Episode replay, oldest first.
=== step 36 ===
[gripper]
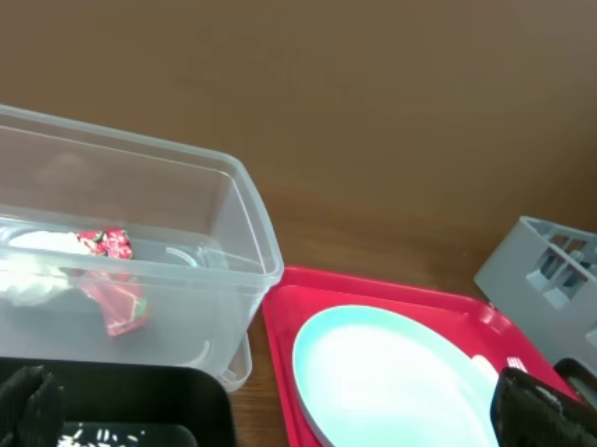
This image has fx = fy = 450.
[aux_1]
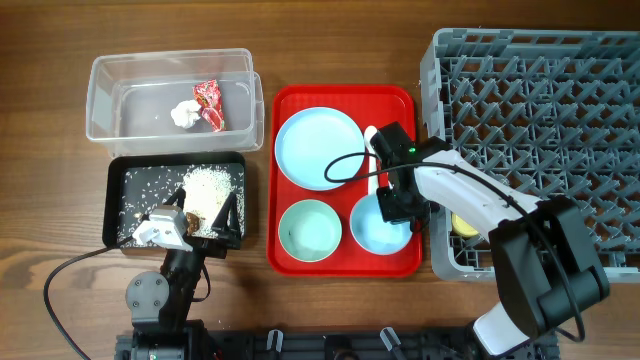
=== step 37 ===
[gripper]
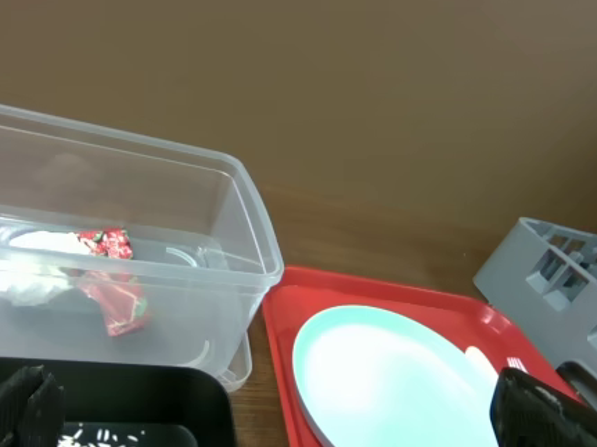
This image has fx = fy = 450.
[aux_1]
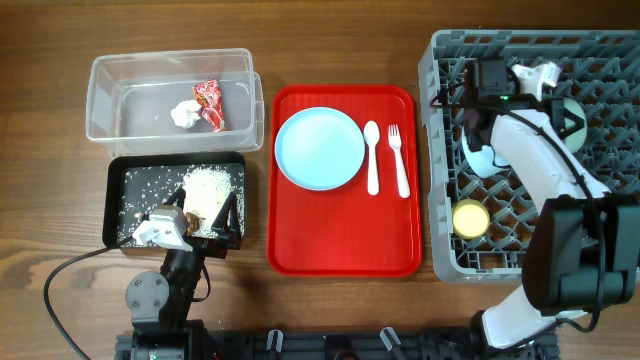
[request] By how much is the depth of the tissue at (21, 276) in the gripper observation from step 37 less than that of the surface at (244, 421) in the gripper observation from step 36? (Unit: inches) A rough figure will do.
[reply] 3 inches
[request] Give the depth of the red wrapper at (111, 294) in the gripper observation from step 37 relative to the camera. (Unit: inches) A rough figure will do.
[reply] About 9 inches
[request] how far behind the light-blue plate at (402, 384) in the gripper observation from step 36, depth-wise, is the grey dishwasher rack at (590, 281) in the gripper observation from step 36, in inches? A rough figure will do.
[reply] About 4 inches
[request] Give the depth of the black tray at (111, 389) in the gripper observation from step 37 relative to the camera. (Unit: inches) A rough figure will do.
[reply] About 10 inches
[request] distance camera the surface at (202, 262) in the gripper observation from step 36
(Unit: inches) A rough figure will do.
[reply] About 17 inches
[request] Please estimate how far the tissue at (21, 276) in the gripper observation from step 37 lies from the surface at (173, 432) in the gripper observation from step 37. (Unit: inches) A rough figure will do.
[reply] About 5 inches
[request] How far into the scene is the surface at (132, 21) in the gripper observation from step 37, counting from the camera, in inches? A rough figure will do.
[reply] About 19 inches
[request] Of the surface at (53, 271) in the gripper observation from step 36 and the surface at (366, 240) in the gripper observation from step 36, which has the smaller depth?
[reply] The surface at (53, 271) in the gripper observation from step 36
